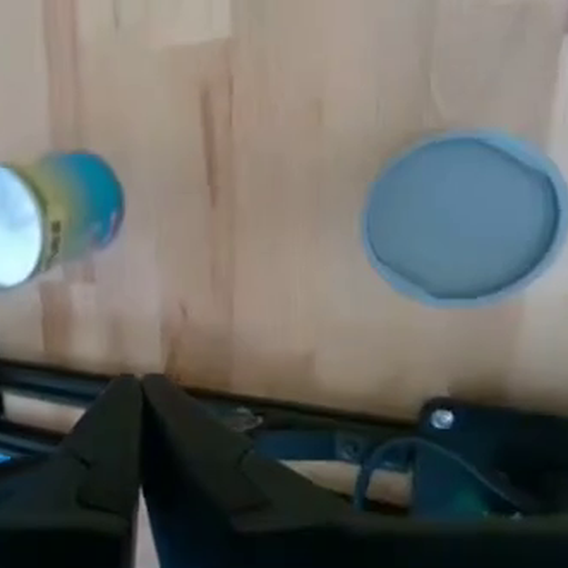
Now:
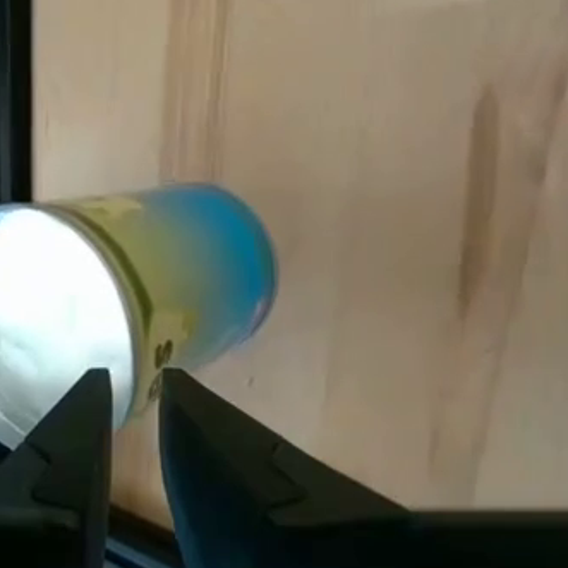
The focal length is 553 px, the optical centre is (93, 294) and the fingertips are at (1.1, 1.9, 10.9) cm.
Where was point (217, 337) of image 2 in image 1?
[87, 228]
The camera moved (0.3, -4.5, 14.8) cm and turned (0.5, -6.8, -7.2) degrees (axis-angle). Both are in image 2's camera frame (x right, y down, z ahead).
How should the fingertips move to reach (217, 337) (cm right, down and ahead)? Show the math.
In image 1: (87, 228)
Lens distortion: small
Corrected for the turn = (87, 228) rotated by (-0.5, 6.8, 7.2) degrees = (161, 236)
Shift in y = 236 - 337 = -101 px
Pixels from centre = 236 - 294 = -58 px
Depth = (focal length * move down - pixels from centre * move ahead) / shift = (553 * (-4.5) - (-58) * 14.8) / (-101) = (-2488.5 - (-858.4)) / (-101) = -1630.1 / (-101) = 16.1 cm
Right of the camera = (x - centre x) * depth / focal length = (217 - 93) * 16.1 / 553 = 3.6 cm
Down from the camera = (y - centre y) * depth / focal length = (337 - 294) * 16.1 / 553 = 1.3 cm
Offset = (right, down, depth) - fingertips = (3.6, 1.3, 16.1) - (1.1, 1.9, 10.9) = (2.5, -0.6, 5.2) cm
Is that point where the fingertips would close? no
